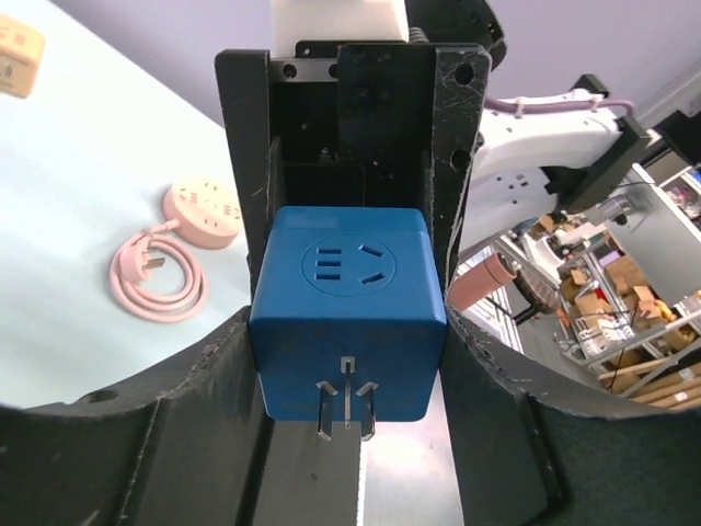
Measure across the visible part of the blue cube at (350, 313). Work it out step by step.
Real size ≈ 5.6 cm
Edges: (251, 313), (445, 314)
Size in the image = √((445 − 251)² + (314 − 313)²) = 194 px
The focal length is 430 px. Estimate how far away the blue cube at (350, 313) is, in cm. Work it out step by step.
Distance = focal length × real size ÷ size in the image = 430 × 5.6 ÷ 194 = 12.4 cm
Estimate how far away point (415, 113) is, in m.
0.193
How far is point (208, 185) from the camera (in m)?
0.568
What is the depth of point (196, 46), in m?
0.686
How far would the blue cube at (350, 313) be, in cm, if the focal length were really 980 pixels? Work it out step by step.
Distance = focal length × real size ÷ size in the image = 980 × 5.6 ÷ 194 = 28.3 cm
